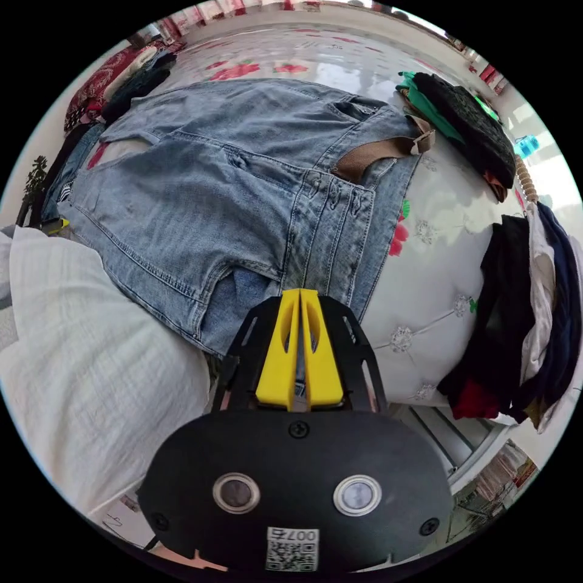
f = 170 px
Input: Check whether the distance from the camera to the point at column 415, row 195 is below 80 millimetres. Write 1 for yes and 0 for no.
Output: 0
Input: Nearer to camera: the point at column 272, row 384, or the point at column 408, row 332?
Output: The point at column 272, row 384
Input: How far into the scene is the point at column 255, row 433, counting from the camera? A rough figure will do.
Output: 43 millimetres
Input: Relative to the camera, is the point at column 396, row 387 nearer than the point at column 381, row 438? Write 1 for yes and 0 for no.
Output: 0
